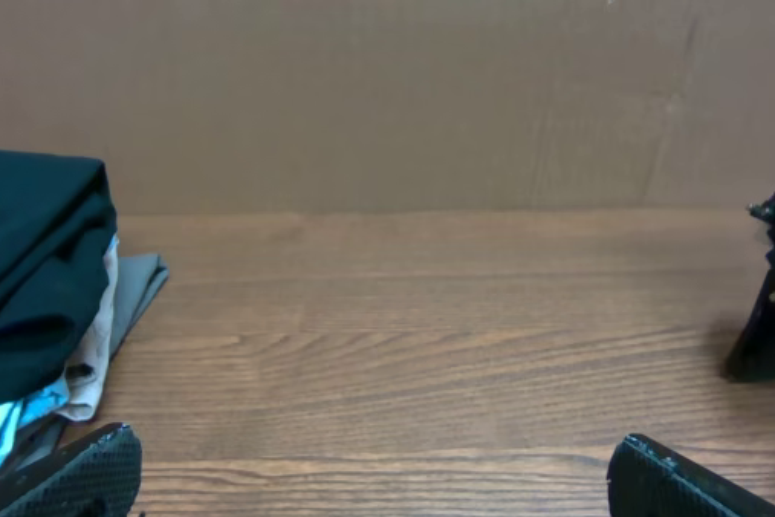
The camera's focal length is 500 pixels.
Which way must you shift to be aligned with the black fabric @ (2, 214): left or right?
[1] right
[2] left
Answer:
[2] left
Question for the scene: gripper goes 10 cm ahead in its facing direction — is the black fabric @ (2, 214) still beyond it?
[1] No
[2] Yes
Answer:
[2] Yes
